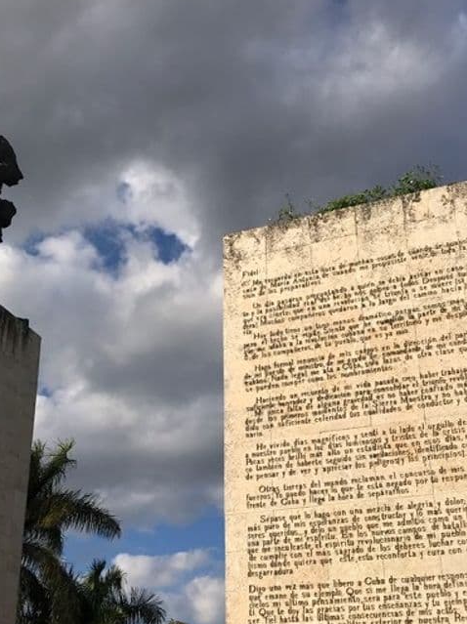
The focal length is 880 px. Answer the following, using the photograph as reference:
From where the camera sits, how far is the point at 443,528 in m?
10.7

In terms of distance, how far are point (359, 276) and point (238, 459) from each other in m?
3.15

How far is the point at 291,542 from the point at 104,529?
18.6m

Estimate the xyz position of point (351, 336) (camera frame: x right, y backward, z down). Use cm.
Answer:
(165, -1238, 35)

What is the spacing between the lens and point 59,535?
27899mm

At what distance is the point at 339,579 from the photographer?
10.9 meters

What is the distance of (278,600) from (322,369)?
3.21 meters

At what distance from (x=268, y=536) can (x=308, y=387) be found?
2153 millimetres

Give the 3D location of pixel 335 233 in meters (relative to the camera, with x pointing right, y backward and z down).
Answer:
(1.51, -13.23, -1.15)

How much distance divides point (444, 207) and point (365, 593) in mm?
5510

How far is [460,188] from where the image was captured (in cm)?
1279

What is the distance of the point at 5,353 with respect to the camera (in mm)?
19496

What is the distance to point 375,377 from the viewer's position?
11.9 m

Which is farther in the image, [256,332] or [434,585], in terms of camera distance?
[256,332]

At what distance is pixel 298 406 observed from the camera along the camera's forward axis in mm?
12153

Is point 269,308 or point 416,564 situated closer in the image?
point 416,564

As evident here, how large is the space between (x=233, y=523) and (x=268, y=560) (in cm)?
73

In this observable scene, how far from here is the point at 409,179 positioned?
535 inches

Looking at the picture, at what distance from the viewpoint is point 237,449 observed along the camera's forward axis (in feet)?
40.1

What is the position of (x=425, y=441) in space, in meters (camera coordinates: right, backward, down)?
(2.46, -11.27, 1.67)

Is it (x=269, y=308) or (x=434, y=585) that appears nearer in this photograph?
(x=434, y=585)
